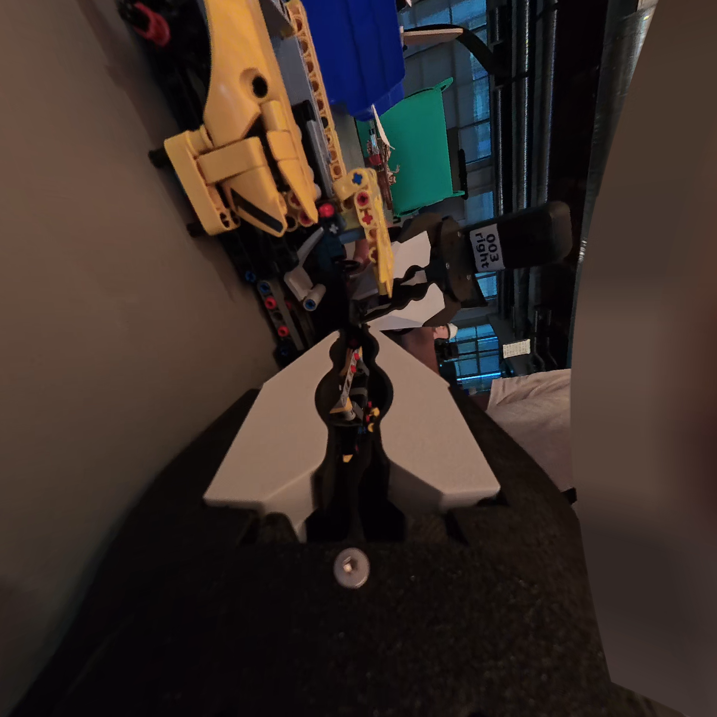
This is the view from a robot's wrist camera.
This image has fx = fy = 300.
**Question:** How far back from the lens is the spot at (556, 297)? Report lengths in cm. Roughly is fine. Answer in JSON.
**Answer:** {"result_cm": 490}

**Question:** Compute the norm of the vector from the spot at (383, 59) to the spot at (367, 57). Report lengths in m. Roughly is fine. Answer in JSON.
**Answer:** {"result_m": 0.02}

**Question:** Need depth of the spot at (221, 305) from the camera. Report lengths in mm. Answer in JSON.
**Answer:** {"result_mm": 128}

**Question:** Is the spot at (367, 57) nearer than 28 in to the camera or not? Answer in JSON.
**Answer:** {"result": true}

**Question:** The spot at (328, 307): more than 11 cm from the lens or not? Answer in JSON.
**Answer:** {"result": true}

